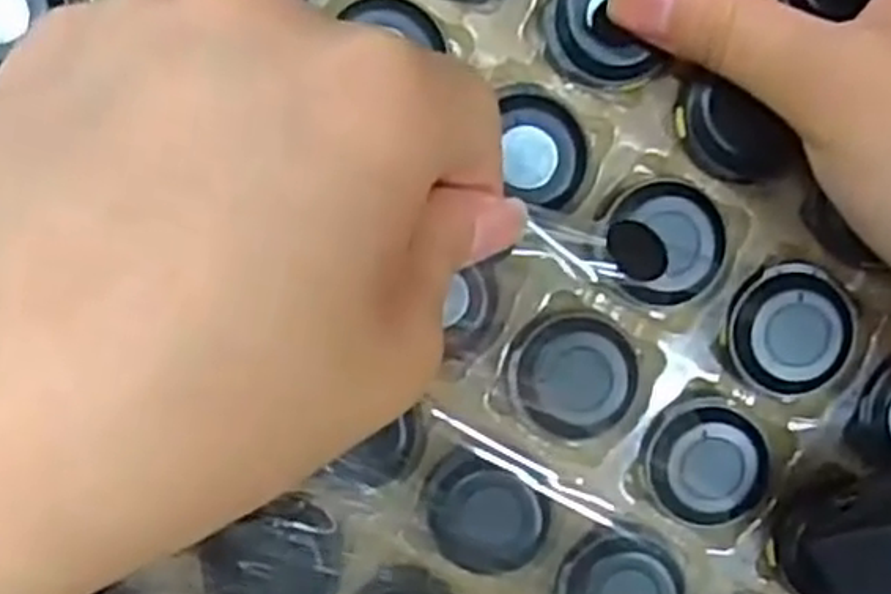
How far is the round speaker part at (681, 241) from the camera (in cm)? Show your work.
Edge pixels: (668, 182), (668, 305)
Physical size ≈ 2.7 cm
Size in pixels = 305 − 182 = 123 px
Focal length ≈ 1010 px
Depth = focal length × physical size ÷ size in pixels = 1010 × 2.7 ÷ 123 = 22.2 cm
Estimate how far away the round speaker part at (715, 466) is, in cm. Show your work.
Edge pixels: (646, 465), (768, 465)
Physical size ≈ 2.8 cm
Size in pixels = 768 − 646 = 122 px
Depth = focal length × physical size ÷ size in pixels = 1010 × 2.8 ÷ 122 = 23.2 cm
